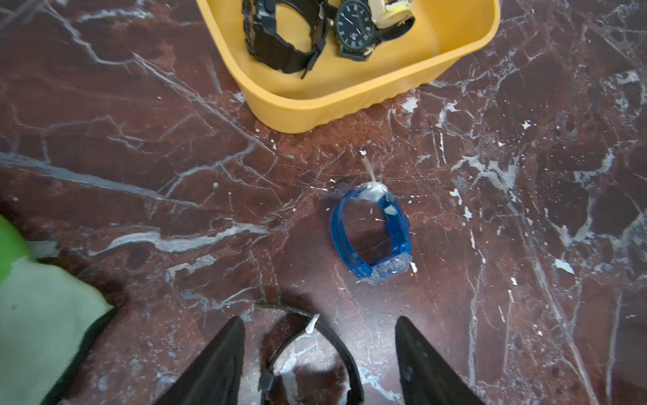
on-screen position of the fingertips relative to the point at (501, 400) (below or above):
above
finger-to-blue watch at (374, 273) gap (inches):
3.3
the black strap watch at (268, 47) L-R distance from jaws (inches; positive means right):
-1.7
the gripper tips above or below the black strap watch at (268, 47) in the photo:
below
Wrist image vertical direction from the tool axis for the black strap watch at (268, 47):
up
